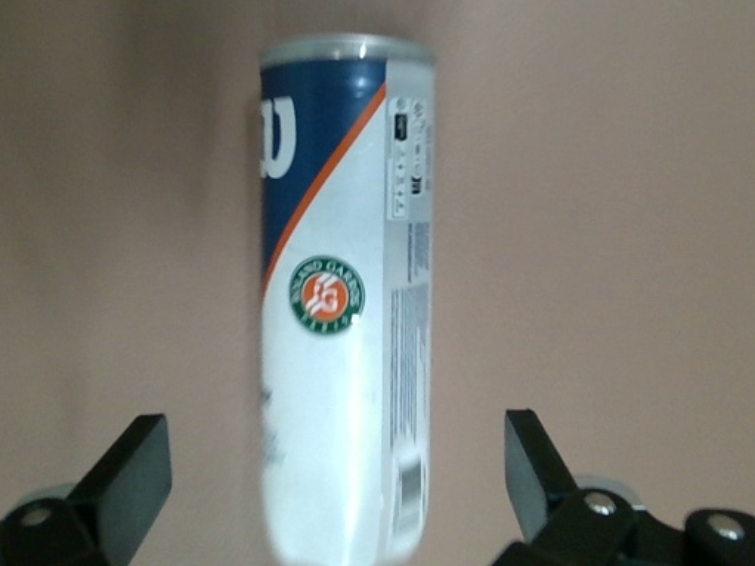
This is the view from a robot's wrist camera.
[INFO] the can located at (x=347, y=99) offset from the fingertips along pointing direction: 0.046m
[INFO] jaw alignment to the can: Right: 0.002m / up: 0.095m
